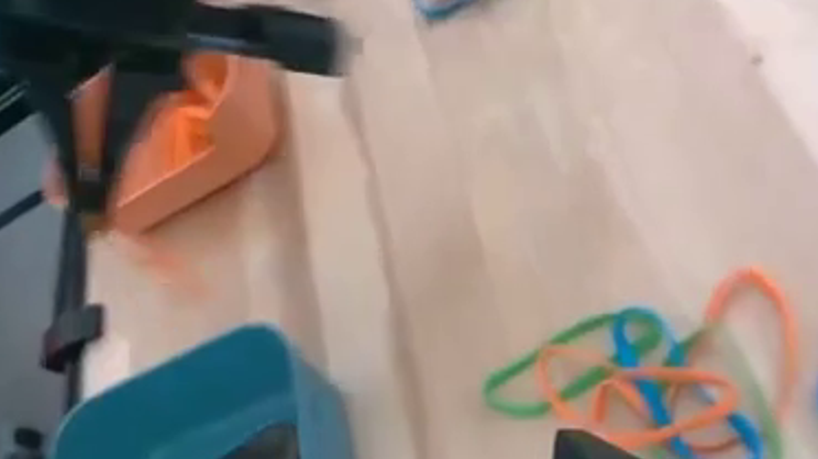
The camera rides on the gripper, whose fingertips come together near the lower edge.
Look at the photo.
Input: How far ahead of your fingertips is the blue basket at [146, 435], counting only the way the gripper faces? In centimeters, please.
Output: Something like 24.7 cm.
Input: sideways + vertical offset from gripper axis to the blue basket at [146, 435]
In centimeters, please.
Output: Move 13.0 cm left and 13.3 cm down.
